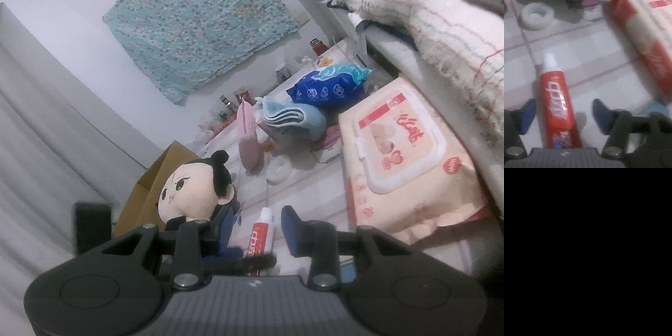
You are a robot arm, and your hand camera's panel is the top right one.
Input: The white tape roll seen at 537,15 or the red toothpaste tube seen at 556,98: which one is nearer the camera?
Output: The red toothpaste tube.
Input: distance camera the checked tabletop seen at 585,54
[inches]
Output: 9.0 inches.
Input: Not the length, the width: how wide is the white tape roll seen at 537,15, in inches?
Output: 2.1 inches.
